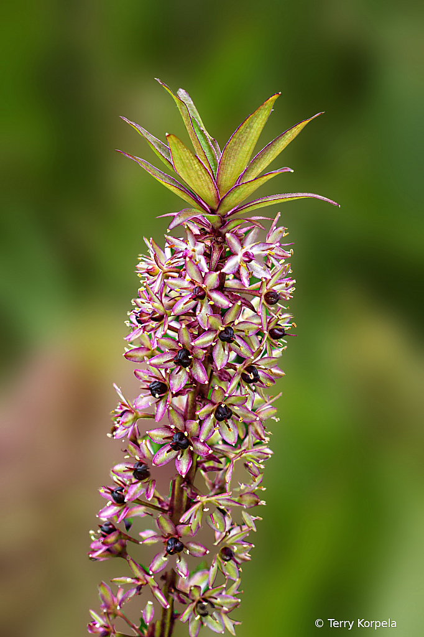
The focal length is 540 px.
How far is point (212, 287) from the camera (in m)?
0.186
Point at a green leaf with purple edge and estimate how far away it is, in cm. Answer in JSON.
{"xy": [281, 200], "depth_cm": 19.0}
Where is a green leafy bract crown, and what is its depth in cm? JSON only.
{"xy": [219, 167], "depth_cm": 18.6}
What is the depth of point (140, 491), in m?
0.198
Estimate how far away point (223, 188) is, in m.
0.192
